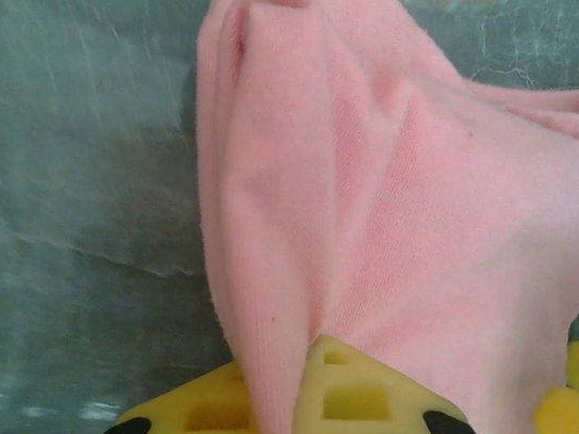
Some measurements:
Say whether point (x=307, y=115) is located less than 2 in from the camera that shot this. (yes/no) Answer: No.
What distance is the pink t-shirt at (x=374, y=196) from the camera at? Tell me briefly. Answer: 5.0 in.
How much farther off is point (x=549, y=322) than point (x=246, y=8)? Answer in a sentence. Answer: Point (x=549, y=322) sits 2.1 in further back.
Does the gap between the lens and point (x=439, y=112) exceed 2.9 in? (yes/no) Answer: Yes.
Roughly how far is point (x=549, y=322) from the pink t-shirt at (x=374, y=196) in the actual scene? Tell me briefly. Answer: roughly 3.9 in
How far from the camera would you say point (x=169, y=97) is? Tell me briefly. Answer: About 5.1 in from the camera.
